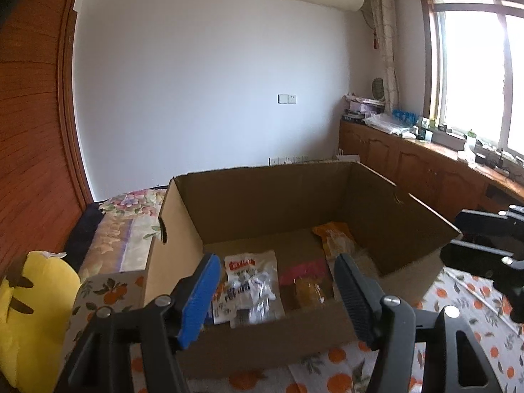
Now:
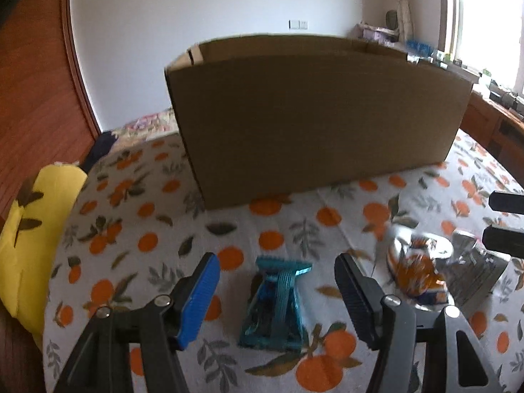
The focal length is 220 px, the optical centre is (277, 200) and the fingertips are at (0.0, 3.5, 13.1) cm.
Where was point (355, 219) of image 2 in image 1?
[319, 391]
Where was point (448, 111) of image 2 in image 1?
[427, 264]
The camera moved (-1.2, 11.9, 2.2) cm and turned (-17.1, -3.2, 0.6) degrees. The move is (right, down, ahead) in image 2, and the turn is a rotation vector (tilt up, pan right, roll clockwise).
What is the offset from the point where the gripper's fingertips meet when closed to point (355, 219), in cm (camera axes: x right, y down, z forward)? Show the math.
In image 1: (319, 391)
Lens distortion: too large to triangulate
Estimated depth ≈ 17.5 cm
Right of the camera ≈ 6.4 cm
Down from the camera ≈ 1.6 cm
Offset = (right, down, depth) − fingertips = (6.4, 1.6, 17.5) − (0.0, 3.5, 13.1) = (6.4, -1.9, 4.4) cm
Between the fingers? no
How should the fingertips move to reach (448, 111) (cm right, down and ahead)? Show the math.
In image 1: (427, 264)
Lens distortion: too large to triangulate
Estimated depth ≈ 16.8 cm
Right of the camera ≈ 18.4 cm
Down from the camera ≈ -9.5 cm
Offset = (right, down, depth) − fingertips = (18.4, -9.5, 16.8) − (0.0, 3.5, 13.1) = (18.4, -13.0, 3.7) cm
Between the fingers? no
